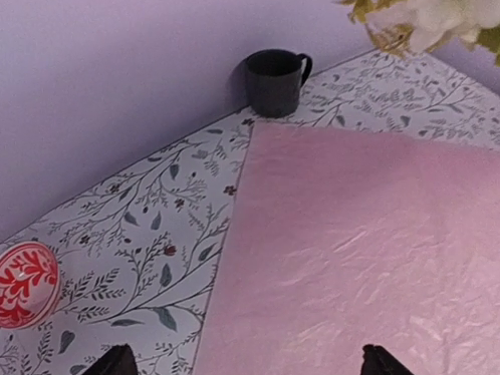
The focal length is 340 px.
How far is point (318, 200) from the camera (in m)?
0.447
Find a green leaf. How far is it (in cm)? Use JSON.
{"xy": [167, 320], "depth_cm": 35.7}
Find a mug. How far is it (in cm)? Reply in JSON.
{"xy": [263, 66], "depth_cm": 54.5}
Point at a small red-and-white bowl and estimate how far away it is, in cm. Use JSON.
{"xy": [22, 283], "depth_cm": 36.8}
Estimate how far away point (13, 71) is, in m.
0.328
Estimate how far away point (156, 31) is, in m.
0.416
